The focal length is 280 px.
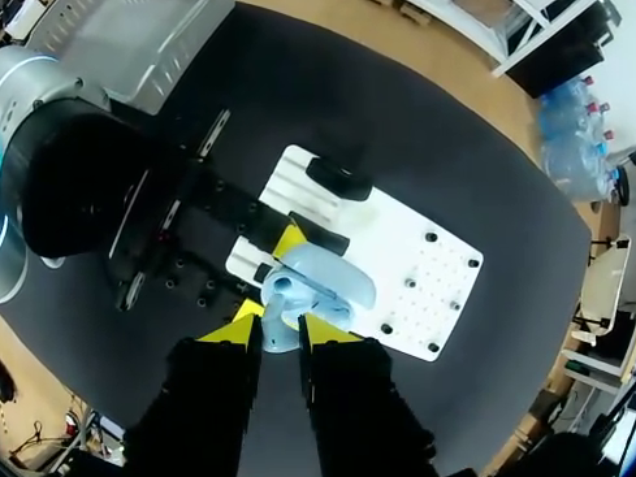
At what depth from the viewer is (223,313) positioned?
0.134 m

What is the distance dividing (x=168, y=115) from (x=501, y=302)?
0.532m

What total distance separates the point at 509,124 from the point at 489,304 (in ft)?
4.661

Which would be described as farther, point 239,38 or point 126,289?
point 239,38

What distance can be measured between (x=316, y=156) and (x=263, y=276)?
0.133 metres

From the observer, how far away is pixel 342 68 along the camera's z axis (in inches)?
12.05

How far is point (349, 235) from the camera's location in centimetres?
30.2

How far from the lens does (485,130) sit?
33.7 cm

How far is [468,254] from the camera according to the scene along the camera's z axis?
0.327m

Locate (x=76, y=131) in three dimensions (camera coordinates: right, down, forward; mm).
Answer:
(-84, -36, 63)

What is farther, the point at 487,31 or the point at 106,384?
the point at 487,31

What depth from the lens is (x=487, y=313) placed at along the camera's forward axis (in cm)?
34.2

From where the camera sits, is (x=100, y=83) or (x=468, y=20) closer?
(x=100, y=83)

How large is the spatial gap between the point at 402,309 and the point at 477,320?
0.455 ft

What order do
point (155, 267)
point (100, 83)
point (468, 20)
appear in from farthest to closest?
point (468, 20) → point (100, 83) → point (155, 267)

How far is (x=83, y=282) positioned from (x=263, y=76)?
35.9cm

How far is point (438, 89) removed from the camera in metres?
0.326

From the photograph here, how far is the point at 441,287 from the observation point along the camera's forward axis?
32.1 cm

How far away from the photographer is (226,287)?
0.134 metres

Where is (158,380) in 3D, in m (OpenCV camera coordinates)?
(-0.199, 0.190, 0.278)

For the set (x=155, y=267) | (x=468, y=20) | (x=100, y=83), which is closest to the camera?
(x=155, y=267)

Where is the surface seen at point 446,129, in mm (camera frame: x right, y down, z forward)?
(180, -145, 327)

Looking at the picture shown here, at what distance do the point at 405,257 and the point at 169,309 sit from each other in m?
0.281
